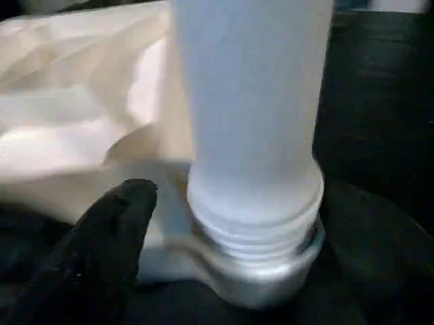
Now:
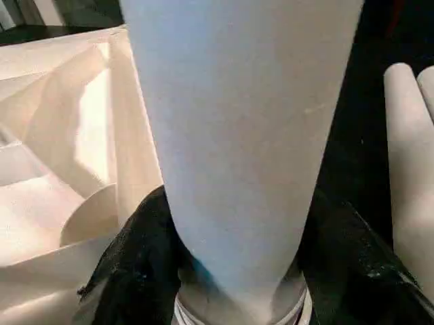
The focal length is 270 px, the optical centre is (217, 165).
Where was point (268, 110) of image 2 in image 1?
out of view
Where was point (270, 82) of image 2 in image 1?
out of view
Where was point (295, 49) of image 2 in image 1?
out of view
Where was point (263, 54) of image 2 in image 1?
out of view
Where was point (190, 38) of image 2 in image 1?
out of view
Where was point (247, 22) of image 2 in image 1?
out of view
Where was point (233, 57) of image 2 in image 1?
out of view
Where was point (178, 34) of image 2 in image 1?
out of view
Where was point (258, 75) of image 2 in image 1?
out of view
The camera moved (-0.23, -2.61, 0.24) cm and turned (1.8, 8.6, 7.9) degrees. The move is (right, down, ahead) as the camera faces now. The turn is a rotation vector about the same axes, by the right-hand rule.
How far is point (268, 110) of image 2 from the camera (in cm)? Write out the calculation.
Same point in image 1: out of view, so can't triangulate
Estimated depth ≈ 4.9 cm
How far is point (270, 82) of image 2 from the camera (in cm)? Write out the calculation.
Same point in image 1: out of view, so can't triangulate
Estimated depth ≈ 4.5 cm
